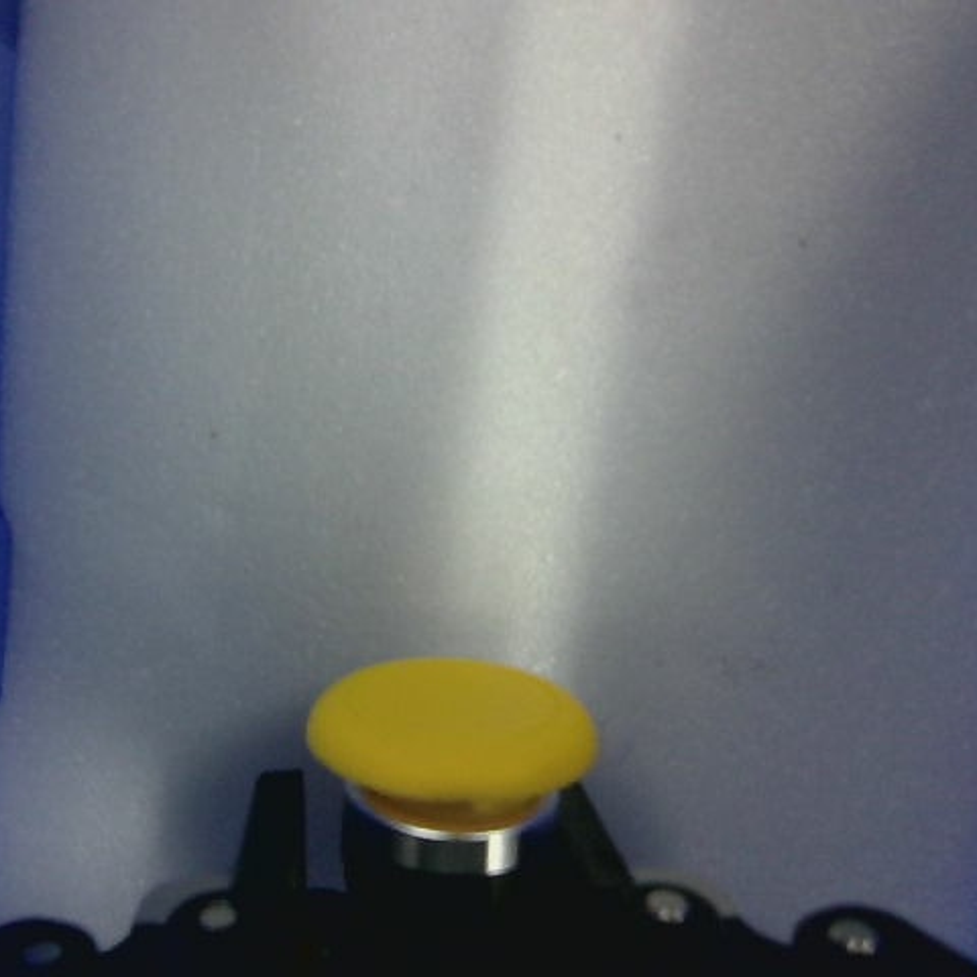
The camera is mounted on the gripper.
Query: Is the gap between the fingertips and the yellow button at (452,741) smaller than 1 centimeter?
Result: No.
